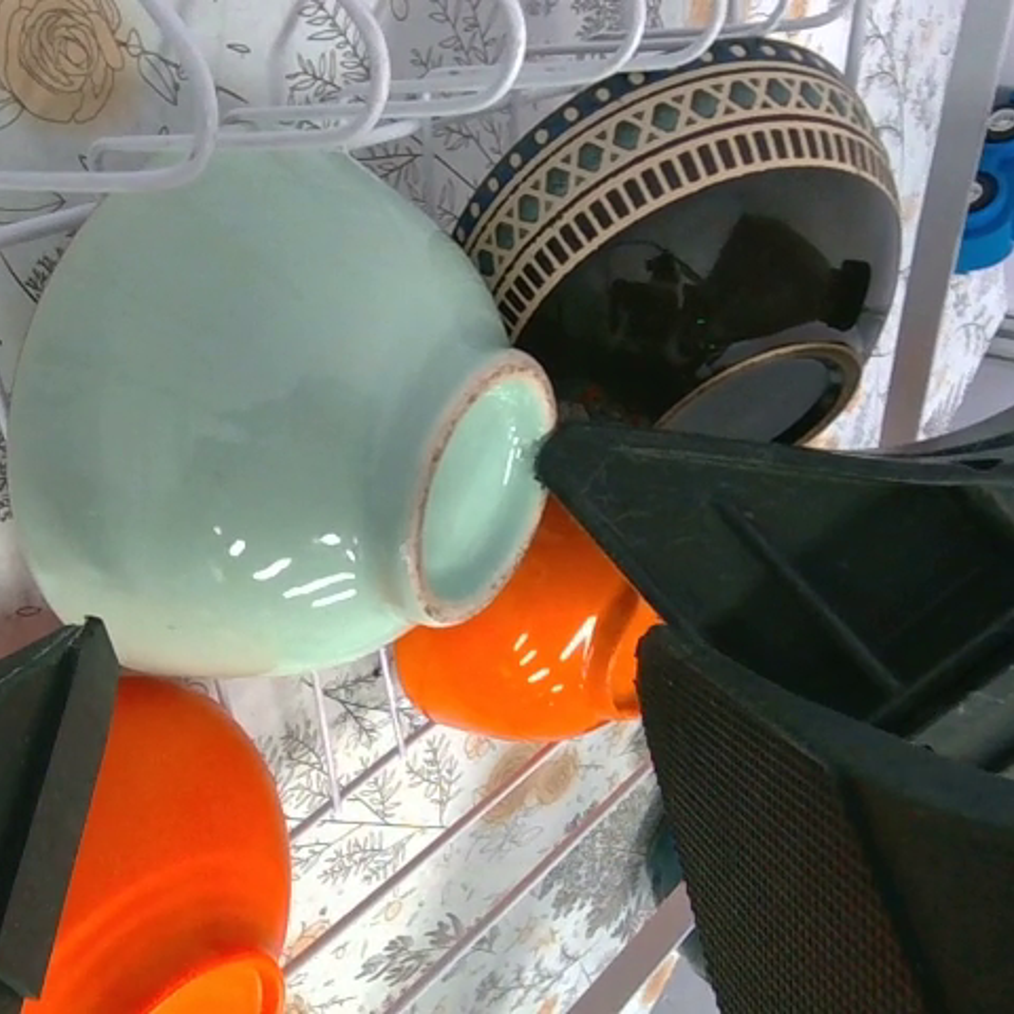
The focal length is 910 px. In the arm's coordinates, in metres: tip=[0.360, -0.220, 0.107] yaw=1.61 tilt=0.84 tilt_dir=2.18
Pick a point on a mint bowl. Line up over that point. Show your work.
Mint bowl: pixel (243, 423)
Going straight down, the gripper lands at: (306, 594)
Error right in the image ~ -0.003 m
Error up in the image ~ 0.029 m
Image right, in the arm's axes = (cos(yaw), sin(yaw)) = (cos(1.61), sin(1.61)) = (-0.039, 0.999)
Image up, in the arm's axes = (-sin(yaw), cos(yaw)) = (-0.999, -0.039)
Move = error right * image right + error up * image up = -0.003 * (-0.039, 0.999) + 0.029 * (-0.999, -0.039) = (-0.029, -0.004) m
New position = tip + move = (0.360, -0.220) + (-0.029, -0.004) = (0.331, -0.224) m
Length of the move = sqrt((-0.029)**2 + (-0.004)**2) = 0.029 m
Lined up before the move (within 0.02 m)? 0.029 >= 0.02, so no
